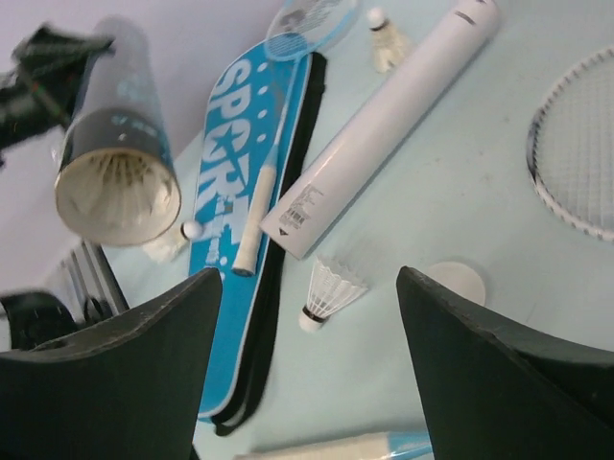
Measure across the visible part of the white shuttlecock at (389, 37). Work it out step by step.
Real size ~ 4.6 cm
Edges: (373, 40), (405, 36)
Apparent size = sqrt((405 - 373)**2 + (40 - 36)**2) = 32 px
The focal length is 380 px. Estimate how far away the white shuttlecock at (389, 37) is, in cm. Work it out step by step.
Depth = focal length * real size / apparent size = 380 * 4.6 / 32 = 54.6 cm
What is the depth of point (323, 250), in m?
0.454
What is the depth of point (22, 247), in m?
0.717
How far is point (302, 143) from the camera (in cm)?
56.3
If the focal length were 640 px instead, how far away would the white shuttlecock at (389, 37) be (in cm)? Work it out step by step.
Depth = focal length * real size / apparent size = 640 * 4.6 / 32 = 92.0 cm
